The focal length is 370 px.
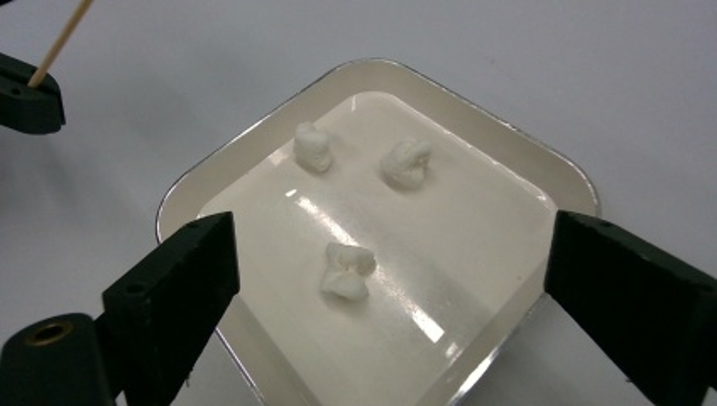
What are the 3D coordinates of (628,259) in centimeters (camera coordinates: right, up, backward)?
(5.3, -1.1, -7.2)

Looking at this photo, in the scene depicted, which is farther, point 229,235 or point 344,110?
point 344,110

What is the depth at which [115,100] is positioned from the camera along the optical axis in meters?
0.246

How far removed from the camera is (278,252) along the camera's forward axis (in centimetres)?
16.7

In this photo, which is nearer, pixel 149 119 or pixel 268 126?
pixel 268 126

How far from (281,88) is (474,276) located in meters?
0.160

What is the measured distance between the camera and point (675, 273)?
63 millimetres

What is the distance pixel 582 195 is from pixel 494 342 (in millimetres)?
71

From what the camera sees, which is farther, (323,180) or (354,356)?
(323,180)

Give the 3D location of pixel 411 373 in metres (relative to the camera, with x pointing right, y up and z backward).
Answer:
(0.020, -0.062, -0.133)

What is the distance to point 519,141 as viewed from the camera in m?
0.163

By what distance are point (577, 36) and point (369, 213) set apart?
0.171m

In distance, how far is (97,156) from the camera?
220mm

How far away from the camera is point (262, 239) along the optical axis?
172mm

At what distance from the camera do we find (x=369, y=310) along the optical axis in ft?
0.484

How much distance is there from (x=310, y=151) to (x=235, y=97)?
0.293ft

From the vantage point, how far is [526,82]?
0.672ft

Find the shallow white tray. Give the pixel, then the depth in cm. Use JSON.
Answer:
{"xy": [254, 159], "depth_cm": 19.4}
